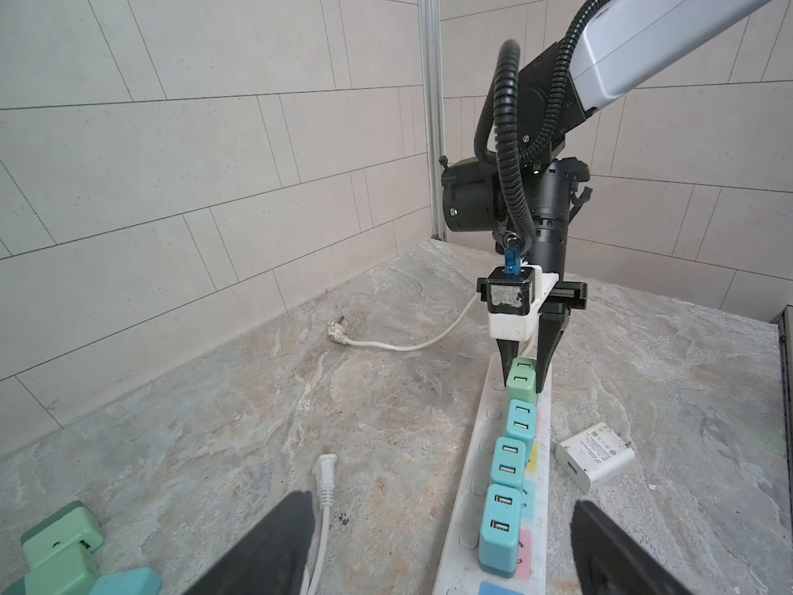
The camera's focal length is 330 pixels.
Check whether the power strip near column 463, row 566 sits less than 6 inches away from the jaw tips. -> no
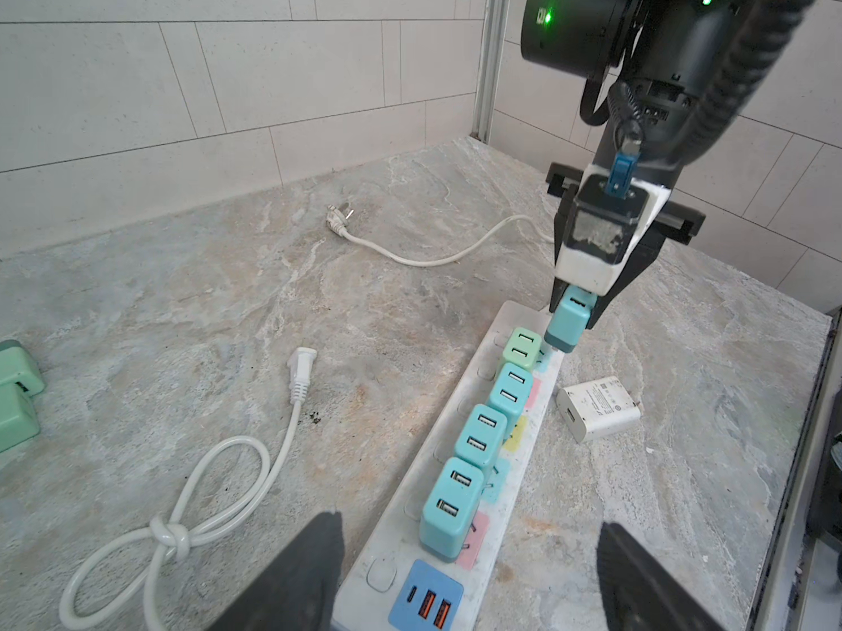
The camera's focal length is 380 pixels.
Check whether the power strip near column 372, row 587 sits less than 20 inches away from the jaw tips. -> yes
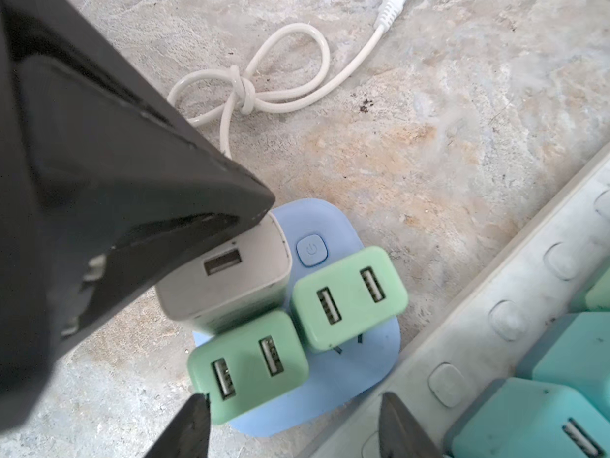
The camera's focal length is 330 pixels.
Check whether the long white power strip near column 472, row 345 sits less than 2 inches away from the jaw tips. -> no
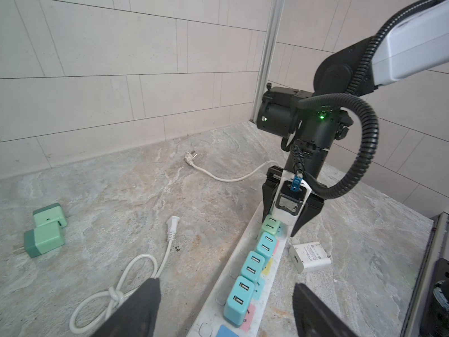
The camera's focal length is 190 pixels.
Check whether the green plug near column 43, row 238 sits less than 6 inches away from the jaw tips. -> no
